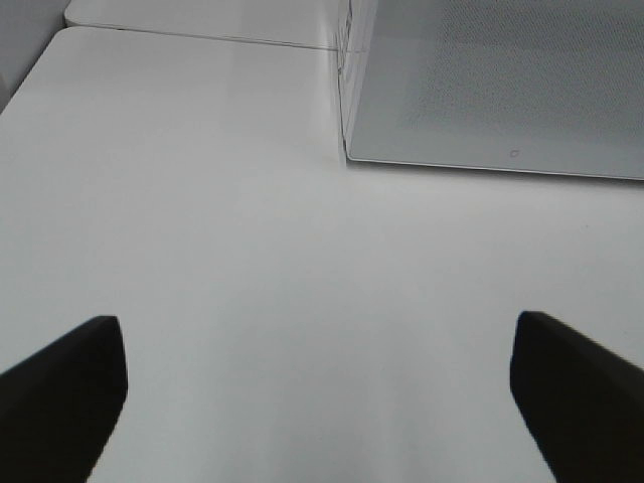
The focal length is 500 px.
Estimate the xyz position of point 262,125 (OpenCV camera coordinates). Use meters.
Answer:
(-0.063, -0.102, 0.536)

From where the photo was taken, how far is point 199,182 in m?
0.47

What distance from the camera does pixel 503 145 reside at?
470 millimetres

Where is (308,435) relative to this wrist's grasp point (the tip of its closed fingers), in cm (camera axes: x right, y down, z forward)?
(-0.7, 10.7, 20.0)

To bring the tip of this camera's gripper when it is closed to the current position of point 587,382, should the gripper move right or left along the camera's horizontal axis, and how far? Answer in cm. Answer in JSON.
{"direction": "right", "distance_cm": 4.9}

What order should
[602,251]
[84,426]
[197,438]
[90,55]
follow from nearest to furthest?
[84,426], [197,438], [602,251], [90,55]

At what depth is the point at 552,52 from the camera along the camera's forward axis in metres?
0.40

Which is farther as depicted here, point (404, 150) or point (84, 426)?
point (404, 150)

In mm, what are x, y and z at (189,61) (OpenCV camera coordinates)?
(-158, -191, 606)

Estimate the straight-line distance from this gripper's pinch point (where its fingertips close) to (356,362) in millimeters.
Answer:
248

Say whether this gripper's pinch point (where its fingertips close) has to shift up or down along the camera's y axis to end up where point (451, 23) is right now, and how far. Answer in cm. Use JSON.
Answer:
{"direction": "up", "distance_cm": 18.1}

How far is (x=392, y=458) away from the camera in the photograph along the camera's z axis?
1.034 feet

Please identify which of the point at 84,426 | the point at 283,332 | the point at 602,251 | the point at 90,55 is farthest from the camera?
the point at 90,55

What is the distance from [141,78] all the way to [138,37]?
92 millimetres

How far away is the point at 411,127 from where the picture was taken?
0.45m

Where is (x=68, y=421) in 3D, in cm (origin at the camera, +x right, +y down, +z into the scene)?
(-4.8, 3.8, 9.5)

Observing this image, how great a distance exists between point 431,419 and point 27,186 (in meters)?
0.39

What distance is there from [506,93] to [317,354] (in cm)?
27.0

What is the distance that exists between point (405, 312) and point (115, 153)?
31.5cm

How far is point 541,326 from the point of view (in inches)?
4.30

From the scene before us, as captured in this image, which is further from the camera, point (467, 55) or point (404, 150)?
point (404, 150)

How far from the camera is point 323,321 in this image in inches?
14.86

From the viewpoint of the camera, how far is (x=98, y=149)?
488mm

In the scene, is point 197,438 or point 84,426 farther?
point 197,438

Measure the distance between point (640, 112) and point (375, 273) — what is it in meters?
0.27

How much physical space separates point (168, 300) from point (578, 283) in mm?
334

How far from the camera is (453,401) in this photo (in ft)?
1.13
